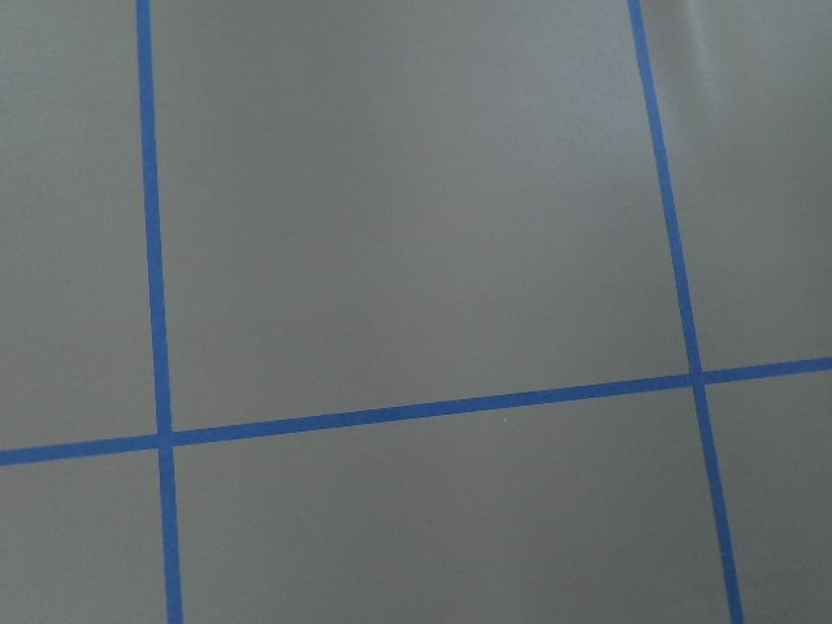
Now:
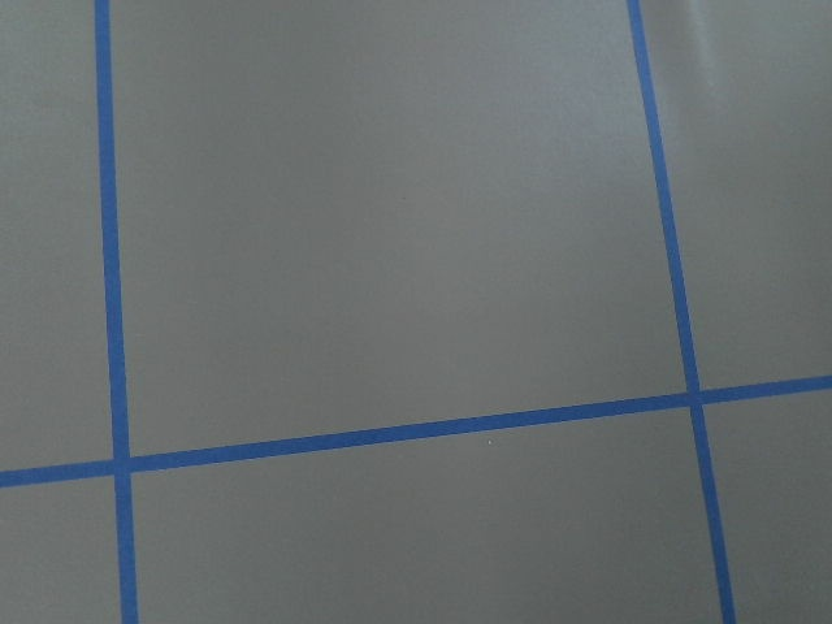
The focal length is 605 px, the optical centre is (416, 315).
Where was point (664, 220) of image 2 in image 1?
[667, 213]
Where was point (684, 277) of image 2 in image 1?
[686, 266]
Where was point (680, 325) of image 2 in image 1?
[682, 311]
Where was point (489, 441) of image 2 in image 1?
[504, 418]
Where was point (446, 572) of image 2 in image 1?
[465, 540]
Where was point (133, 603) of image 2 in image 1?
[175, 567]
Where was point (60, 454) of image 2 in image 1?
[108, 429]
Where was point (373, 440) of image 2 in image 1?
[396, 417]
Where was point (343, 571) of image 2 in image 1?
[369, 538]
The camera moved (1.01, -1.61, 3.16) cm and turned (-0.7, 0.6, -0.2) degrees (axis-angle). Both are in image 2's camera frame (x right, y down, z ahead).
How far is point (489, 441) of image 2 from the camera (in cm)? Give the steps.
Same point in image 1: (504, 418)
Lens distortion: small
Corrected for the turn = (504, 418) rotated by (0.7, -0.6, 0.2) degrees = (497, 411)
Disparity in y = 411 - 441 = -30 px
Pixels from centre = 411 - 315 = 96 px
Depth = (focal length * move down - pixels from centre * move ahead) / disparity = (605 * (-1.61) - 96 * 3.16) / (-30) = (-974.05 - 303.36) / (-30) = -1277.41 / (-30) = 42.6 cm
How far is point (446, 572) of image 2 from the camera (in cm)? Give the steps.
Same point in image 1: (465, 540)
Lens distortion: small
Corrected for the turn = (465, 540) rotated by (0.7, -0.6, 0.2) degrees = (458, 532)
Disparity in y = 532 - 572 = -40 px
Pixels from centre = 532 - 315 = 217 px
Depth = (focal length * move down - pixels from centre * move ahead) / disparity = (605 * (-1.61) - 217 * 3.16) / (-40) = (-974.05 - 685.72) / (-40) = -1659.77 / (-40) = 41.5 cm
